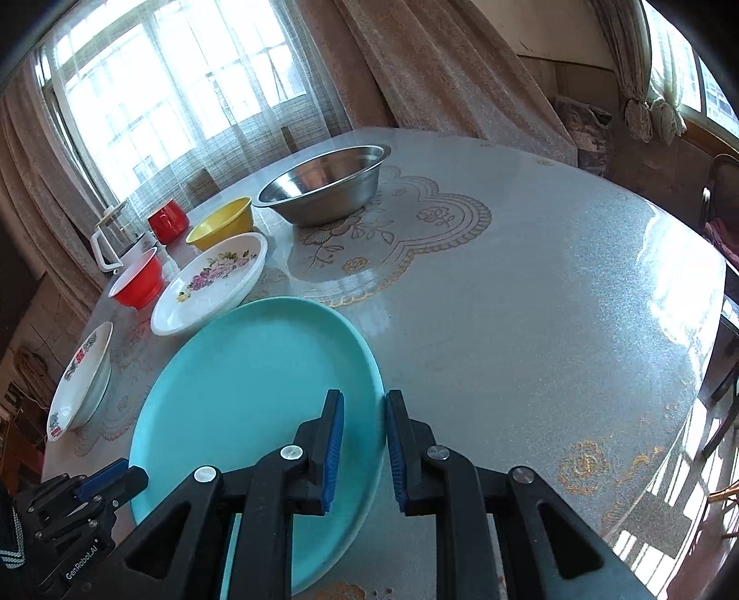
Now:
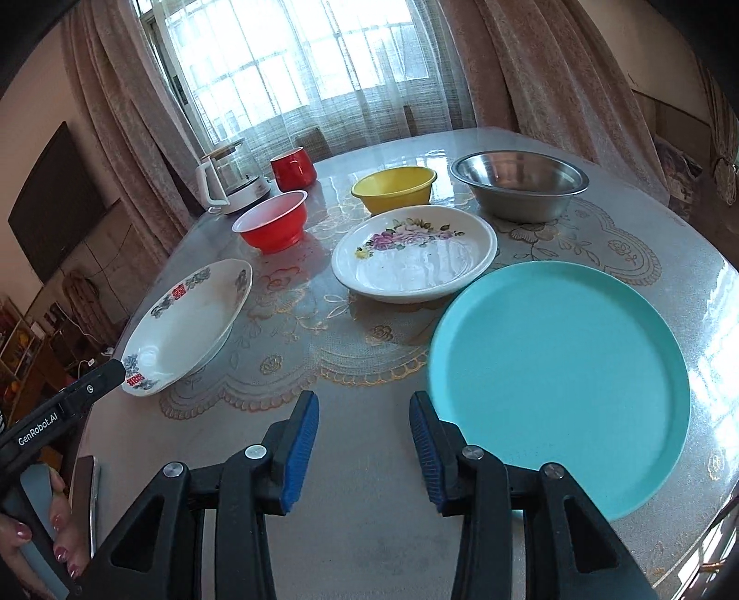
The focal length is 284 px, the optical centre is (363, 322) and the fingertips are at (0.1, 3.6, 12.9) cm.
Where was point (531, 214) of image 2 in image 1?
[325, 213]
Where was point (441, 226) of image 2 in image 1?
[243, 253]
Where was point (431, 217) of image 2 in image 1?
[235, 247]
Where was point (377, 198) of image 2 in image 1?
[203, 239]
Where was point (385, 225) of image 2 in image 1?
[202, 265]
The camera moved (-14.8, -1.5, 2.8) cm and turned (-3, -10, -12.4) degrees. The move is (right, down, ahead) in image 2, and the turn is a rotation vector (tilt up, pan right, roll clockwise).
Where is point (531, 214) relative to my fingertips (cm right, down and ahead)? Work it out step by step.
In image 1: (325, 213)
Lens distortion: too large to triangulate
Depth ≈ 25.3 cm
Right of the camera ≈ 18.3 cm
Down from the camera ≈ -11.7 cm
Offset = (right, down, depth) - fingertips = (18.3, -11.7, 25.3) - (0.1, 3.6, 12.9) = (18.2, -15.3, 12.4) cm
Between the fingers? no
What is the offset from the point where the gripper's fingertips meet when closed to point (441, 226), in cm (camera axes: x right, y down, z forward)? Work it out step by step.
In image 1: (243, 253)
Lens distortion: too large to triangulate
Depth ≈ 28.8 cm
Right of the camera ≈ 8.5 cm
Down from the camera ≈ -10.4 cm
Offset = (right, down, depth) - fingertips = (8.5, -10.4, 28.8) - (0.1, 3.6, 12.9) = (8.4, -14.0, 15.9) cm
Between the fingers? no
